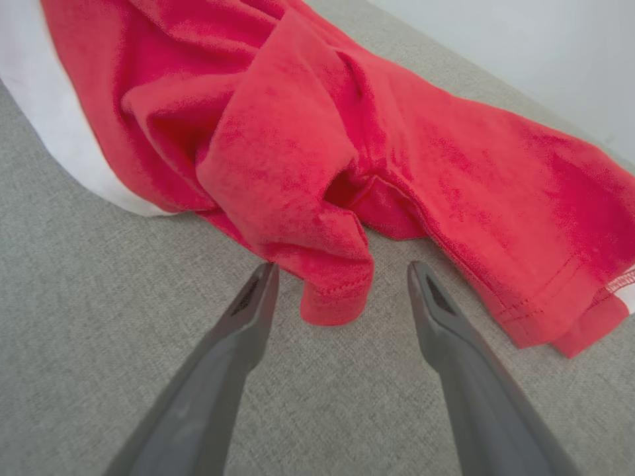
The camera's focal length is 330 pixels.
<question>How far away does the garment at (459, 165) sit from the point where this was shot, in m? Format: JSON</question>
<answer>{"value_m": 0.135}</answer>
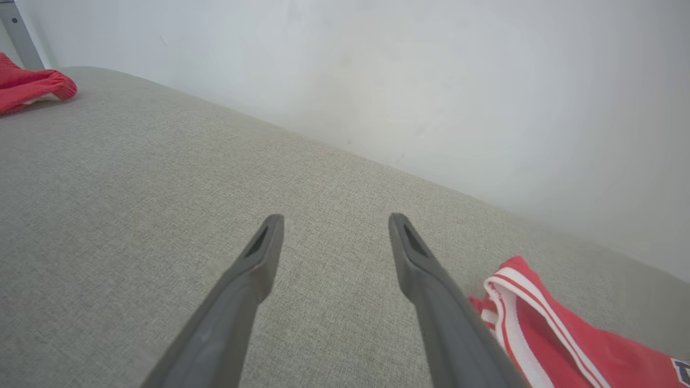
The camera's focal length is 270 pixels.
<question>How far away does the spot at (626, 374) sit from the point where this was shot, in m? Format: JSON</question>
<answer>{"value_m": 0.139}</answer>
